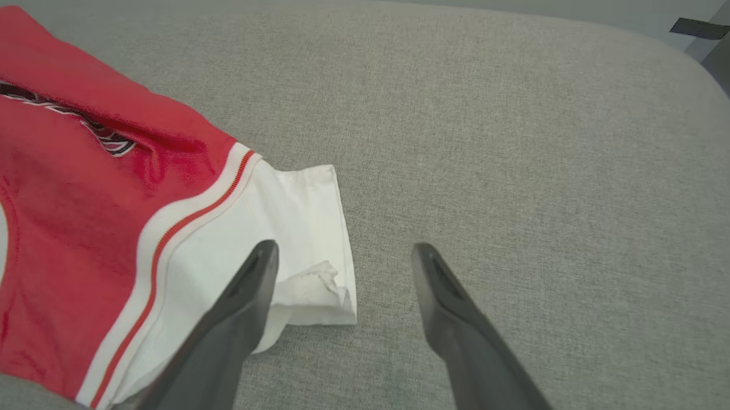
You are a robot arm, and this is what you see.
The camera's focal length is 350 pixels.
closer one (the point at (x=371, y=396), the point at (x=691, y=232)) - The point at (x=371, y=396)
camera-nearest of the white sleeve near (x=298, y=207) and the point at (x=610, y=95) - The white sleeve near (x=298, y=207)
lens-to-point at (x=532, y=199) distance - 21.0 centimetres
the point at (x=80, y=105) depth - 18.4 centimetres
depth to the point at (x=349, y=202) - 19.7 centimetres
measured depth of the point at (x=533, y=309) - 17.4 centimetres
